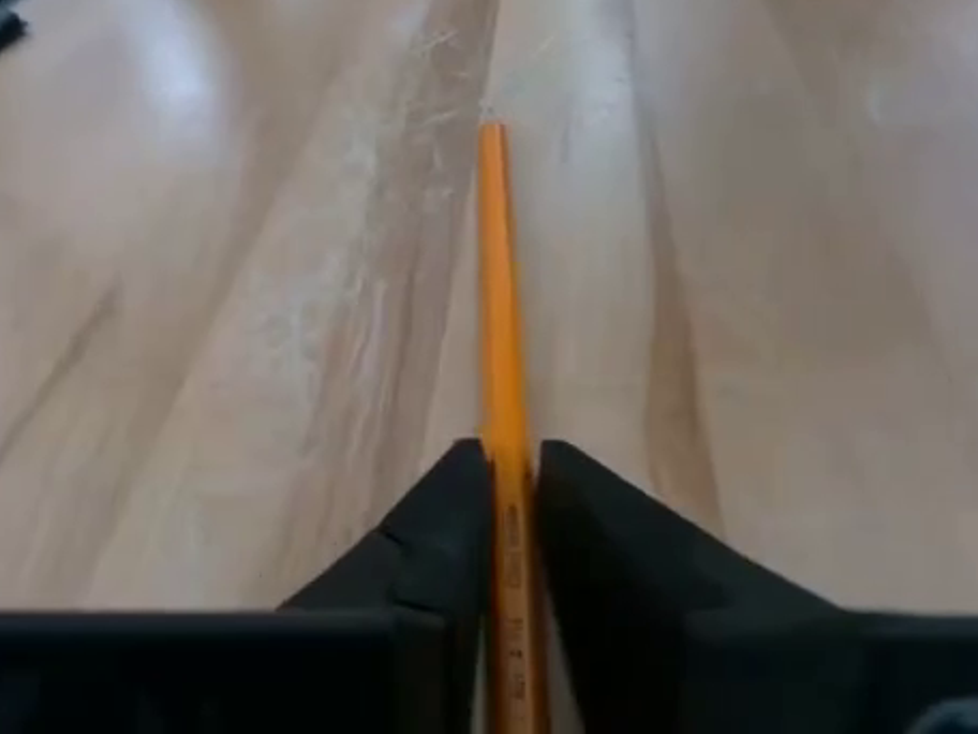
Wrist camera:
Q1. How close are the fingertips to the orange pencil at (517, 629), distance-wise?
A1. Roughly 2.6 cm

